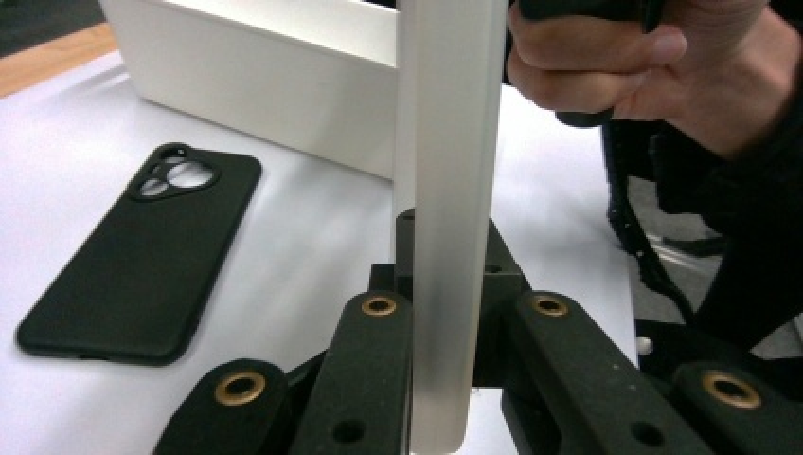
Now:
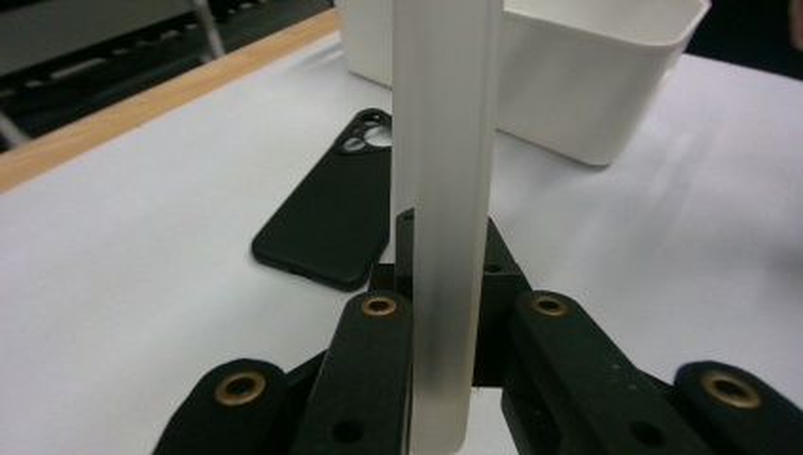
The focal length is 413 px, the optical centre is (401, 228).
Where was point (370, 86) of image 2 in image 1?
[169, 115]
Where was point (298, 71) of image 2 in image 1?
[70, 98]
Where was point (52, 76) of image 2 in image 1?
out of view
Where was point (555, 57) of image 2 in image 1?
[360, 89]
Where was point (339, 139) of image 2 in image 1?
[135, 181]
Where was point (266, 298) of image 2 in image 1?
[45, 400]
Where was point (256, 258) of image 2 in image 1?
[25, 350]
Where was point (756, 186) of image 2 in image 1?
[535, 191]
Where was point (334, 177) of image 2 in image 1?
[131, 229]
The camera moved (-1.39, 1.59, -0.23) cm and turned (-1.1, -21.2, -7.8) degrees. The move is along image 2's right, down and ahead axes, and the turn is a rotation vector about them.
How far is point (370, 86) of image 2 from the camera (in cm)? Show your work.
Match in image 1: (169, 115)
Lens distortion: small
Corrected for the turn = (169, 115) rotated by (1.1, 21.2, 7.8) degrees = (356, 102)
Disparity in y = 102 - 86 = 16 px
Pixels from centre = 102 - 228 = -126 px
Depth = (focal length × move down - pixels from centre × move ahead) / disparity = (413 × 1.59 - (-126) × (-0.23)) / 16 = (656.67 - 28.98) / 16 = 627.69 / 16 = 39.2 cm
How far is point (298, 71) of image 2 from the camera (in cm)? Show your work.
Match in image 1: (70, 98)
Lens distortion: small
Corrected for the turn = (70, 98) rotated by (1.1, 21.2, 7.8) degrees = (285, 86)
Disparity in y = 86 - 71 = 15 px
Pixels from centre = 86 - 228 = -142 px
Depth = (focal length × move down - pixels from centre × move ahead) / disparity = (413 × 1.59 - (-142) × (-0.23)) / 15 = (656.67 - 32.66) / 15 = 624.01 / 15 = 41.6 cm
